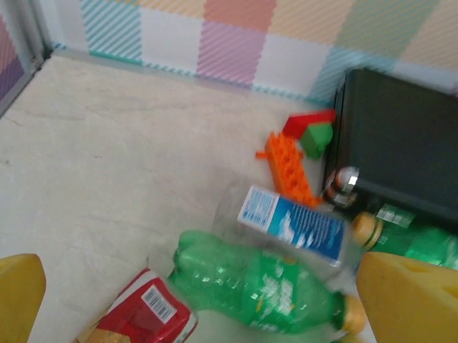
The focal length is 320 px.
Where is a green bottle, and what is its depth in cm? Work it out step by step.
Location: (258, 287)
Endpoints: (174, 262), (344, 318)
Apparent size = sqrt((344 - 174)^2 + (318 - 262)^2) = 179 px
Actual size ≈ 14.1 cm
Distance from the camera = focal length * actual size / apparent size = 320 * 14.1 / 179 = 25.2 cm
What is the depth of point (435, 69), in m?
0.410
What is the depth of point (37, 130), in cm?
37.6
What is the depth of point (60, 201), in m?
0.324
